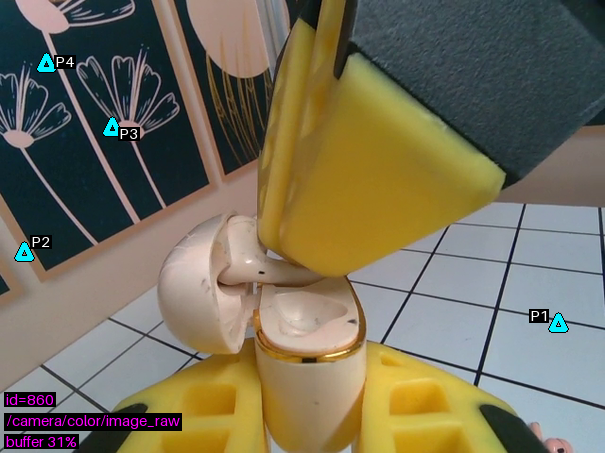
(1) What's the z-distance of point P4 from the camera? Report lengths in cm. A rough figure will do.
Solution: ~47 centimetres
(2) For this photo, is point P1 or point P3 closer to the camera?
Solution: Point P1
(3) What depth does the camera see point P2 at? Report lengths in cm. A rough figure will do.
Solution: ~47 centimetres
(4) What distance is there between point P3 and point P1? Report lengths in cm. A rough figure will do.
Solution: ~62 centimetres
